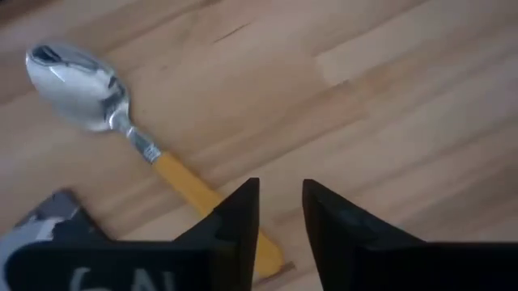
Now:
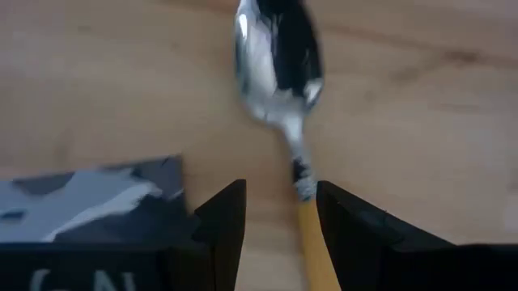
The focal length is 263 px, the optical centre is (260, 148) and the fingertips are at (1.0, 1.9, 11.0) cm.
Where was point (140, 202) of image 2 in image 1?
[53, 233]
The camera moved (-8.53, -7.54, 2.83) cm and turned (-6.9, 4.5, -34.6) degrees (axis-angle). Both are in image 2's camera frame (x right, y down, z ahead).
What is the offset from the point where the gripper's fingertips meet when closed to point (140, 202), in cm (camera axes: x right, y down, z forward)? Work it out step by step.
In image 1: (53, 233)
Lens distortion: small
Corrected for the turn = (53, 233) rotated by (6.9, -4.5, 34.6) degrees = (15, 60)
Parallax in y = 60 − 202 = -142 px
Pixels from centre = 60 − 148 = -88 px
Depth = (focal length × move down − pixels from centre × move ahead) ÷ parallax = (263 × (-7.54) − (-88) × 2.83) ÷ (-142) = (-1983.02 − (-249.04)) ÷ (-142) = -1733.98 ÷ (-142) = 12.2 cm
Right of the camera = (x − centre x) × depth ÷ focal length = (140 − 260) × 12.2 ÷ 263 = -5.6 cm
Down from the camera = (y − centre y) × depth ÷ focal length = (202 − 148) × 12.2 ÷ 263 = 2.5 cm
Offset = (right, down, depth) − fingertips = (-5.6, 2.5, 12.2) − (1.0, 1.9, 11.0) = (-6.6, 0.6, 1.2) cm
Would closing now pinch that exact spot? no
